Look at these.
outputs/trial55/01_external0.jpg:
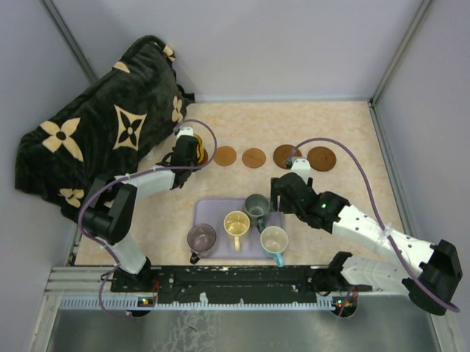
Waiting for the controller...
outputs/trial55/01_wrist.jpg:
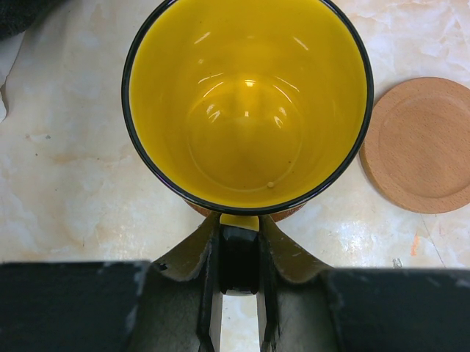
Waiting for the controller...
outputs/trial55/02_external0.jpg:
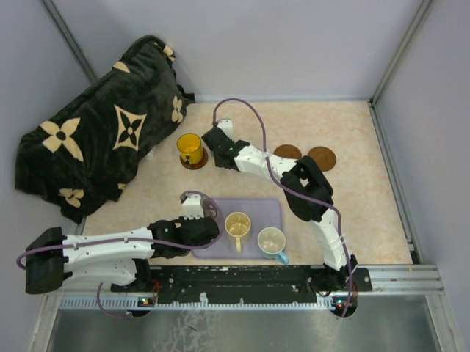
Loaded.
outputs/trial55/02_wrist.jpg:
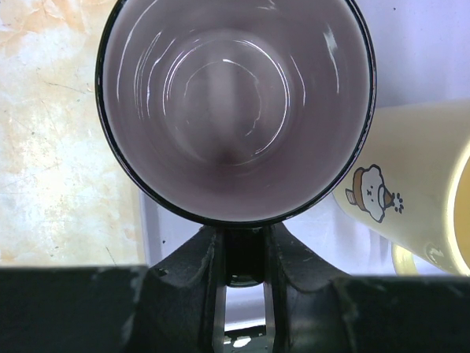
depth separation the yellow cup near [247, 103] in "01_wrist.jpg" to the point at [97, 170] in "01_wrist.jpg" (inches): 1.2
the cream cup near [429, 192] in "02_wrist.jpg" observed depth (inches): 4.4
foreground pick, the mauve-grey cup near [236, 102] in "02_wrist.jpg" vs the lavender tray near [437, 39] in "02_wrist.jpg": mauve-grey cup
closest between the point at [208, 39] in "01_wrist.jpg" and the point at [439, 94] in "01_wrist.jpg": point at [208, 39] in "01_wrist.jpg"
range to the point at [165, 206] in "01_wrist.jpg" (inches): 7.6
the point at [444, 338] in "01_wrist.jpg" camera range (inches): 1.2
